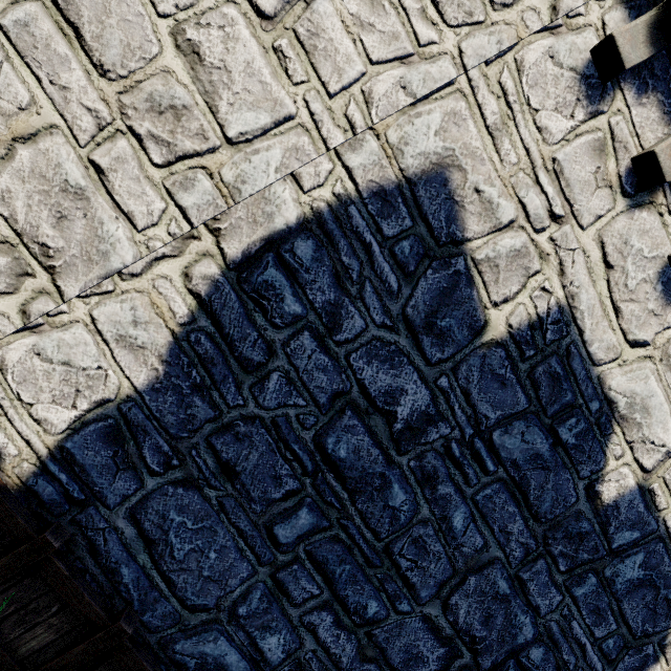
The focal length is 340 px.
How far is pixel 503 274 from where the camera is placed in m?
3.09

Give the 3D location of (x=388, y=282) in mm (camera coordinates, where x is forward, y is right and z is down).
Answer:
(2994, 473, -473)

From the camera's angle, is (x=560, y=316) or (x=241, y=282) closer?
(x=241, y=282)

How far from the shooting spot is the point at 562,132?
9.76ft

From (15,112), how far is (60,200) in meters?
0.67

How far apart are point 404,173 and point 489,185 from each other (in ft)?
2.55

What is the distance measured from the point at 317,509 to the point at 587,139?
4198mm

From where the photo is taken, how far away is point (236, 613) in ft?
10.7

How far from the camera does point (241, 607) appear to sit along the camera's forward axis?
3.27m

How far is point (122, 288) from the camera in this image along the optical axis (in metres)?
2.78

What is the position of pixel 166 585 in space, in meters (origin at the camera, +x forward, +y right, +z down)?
(3.16, -1.59, 2.36)

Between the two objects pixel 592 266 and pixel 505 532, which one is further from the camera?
pixel 505 532

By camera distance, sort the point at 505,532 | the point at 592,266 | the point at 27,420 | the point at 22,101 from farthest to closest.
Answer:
the point at 505,532
the point at 592,266
the point at 27,420
the point at 22,101

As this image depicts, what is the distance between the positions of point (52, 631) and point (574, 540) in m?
5.05

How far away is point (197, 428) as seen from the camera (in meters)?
2.99

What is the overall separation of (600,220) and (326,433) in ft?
10.6

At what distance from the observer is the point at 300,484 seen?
3164 mm

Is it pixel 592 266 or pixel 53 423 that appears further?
pixel 592 266

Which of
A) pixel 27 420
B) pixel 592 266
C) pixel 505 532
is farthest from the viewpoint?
pixel 505 532

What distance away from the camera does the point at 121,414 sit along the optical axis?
2908 mm

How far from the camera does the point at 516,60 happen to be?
2854 mm

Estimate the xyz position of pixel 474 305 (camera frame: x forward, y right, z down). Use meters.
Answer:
(3.10, 1.29, -0.28)

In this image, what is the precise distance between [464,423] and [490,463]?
0.52 meters
